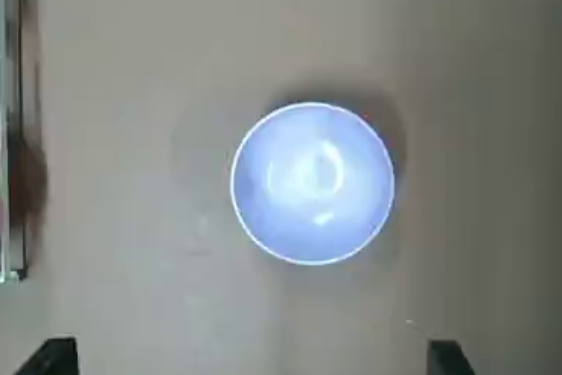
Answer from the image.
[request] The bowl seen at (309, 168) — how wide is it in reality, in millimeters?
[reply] Approximately 138 millimeters.
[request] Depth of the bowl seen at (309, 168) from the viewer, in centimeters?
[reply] About 52.9 centimeters.
